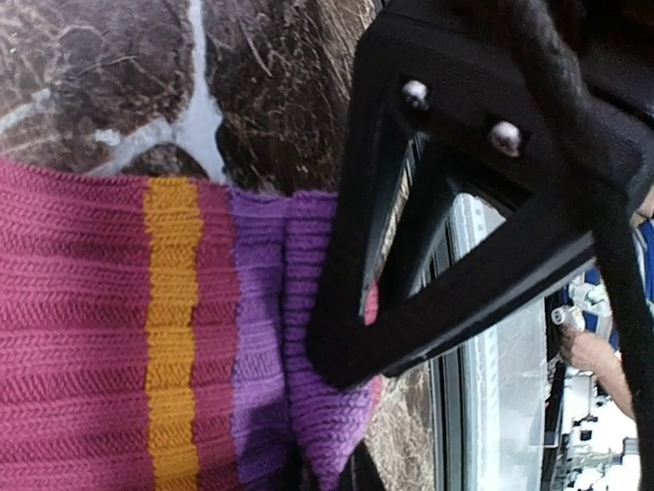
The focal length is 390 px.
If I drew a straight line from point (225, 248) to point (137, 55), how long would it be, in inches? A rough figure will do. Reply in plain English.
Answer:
The straight-line distance between point (225, 248) and point (137, 55) is 2 inches.
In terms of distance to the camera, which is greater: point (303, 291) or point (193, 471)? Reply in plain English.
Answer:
Given point (303, 291) and point (193, 471), the farther one from the lens is point (303, 291).
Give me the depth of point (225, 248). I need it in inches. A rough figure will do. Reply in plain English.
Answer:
The depth of point (225, 248) is 3 inches.
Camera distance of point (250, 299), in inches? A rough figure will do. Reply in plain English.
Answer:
The z-distance from the camera to point (250, 299) is 3 inches.
